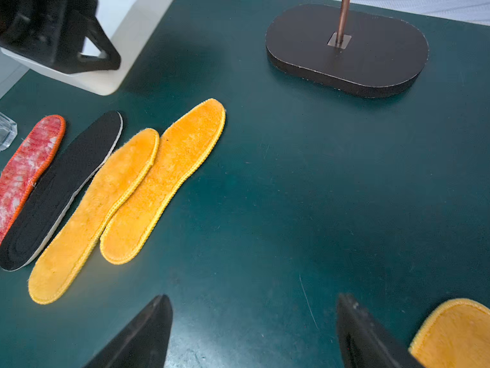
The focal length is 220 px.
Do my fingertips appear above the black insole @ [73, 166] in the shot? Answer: No
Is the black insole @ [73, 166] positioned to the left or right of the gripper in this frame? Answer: Left
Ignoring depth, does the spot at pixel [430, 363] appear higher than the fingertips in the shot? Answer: No
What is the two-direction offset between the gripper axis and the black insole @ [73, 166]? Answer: Left: 26.7cm and down: 2.9cm
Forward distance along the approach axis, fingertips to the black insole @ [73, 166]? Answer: Approximately 24.0cm
